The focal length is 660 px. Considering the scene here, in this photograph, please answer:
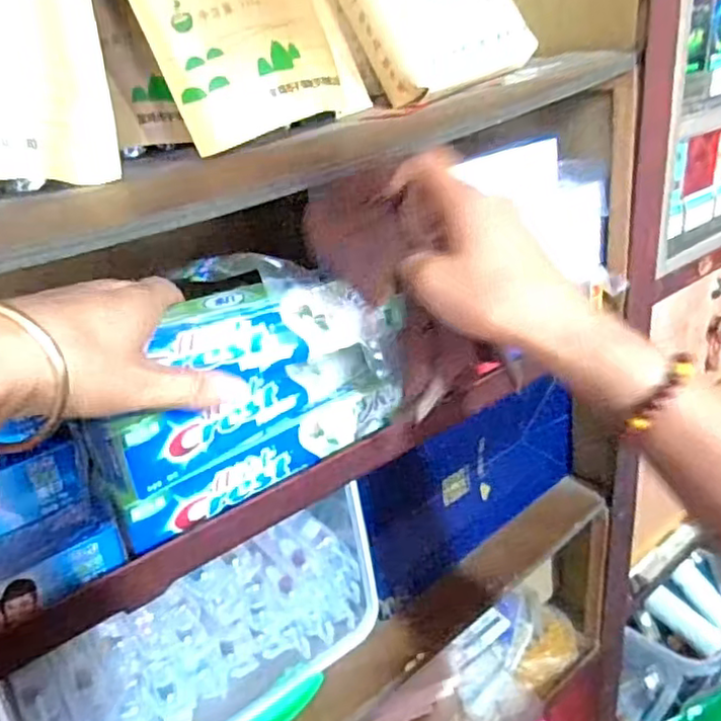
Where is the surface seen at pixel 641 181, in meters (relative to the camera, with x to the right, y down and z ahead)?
(0.227, -0.144, 0.529)

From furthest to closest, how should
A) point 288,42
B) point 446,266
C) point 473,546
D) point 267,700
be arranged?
point 473,546 → point 267,700 → point 288,42 → point 446,266

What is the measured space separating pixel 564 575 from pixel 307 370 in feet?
1.682

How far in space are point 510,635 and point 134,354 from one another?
0.584m

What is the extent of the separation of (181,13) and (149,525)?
11.52 inches

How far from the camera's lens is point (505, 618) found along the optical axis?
70.7cm

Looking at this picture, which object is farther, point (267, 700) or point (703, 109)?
point (703, 109)

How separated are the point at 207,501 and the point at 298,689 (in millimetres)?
221

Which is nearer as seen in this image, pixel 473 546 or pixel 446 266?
pixel 446 266

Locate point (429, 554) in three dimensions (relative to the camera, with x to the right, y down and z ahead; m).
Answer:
(0.061, 0.170, 0.574)

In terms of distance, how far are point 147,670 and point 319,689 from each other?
13.1 cm

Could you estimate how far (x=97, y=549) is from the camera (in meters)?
0.318

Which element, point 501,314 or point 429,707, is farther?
point 429,707

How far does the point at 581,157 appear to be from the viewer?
551 millimetres

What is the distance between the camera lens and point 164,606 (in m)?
0.440

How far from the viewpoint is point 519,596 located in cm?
71.5

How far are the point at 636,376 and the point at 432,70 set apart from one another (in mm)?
278

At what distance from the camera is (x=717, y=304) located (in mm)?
804

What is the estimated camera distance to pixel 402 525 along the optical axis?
56.4 centimetres

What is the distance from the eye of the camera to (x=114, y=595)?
1.066 feet

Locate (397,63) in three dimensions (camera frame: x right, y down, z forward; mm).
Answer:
(25, -201, 445)

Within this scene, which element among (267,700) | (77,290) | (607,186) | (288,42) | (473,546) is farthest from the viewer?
(473,546)

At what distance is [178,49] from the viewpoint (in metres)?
0.389
